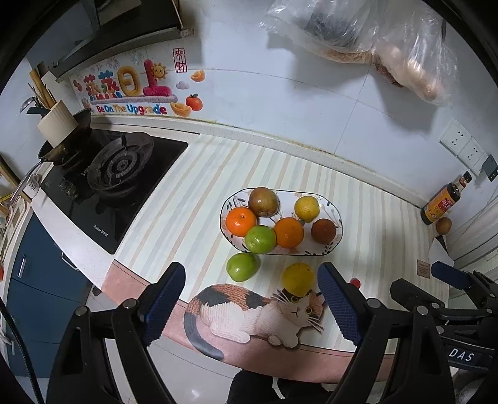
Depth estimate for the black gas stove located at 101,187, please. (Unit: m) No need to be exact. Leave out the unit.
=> 0.42
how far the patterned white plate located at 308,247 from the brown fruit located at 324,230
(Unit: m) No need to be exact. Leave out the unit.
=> 0.05
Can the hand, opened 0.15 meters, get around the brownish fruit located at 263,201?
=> Yes.
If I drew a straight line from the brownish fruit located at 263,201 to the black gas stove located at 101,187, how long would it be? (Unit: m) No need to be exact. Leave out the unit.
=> 0.46
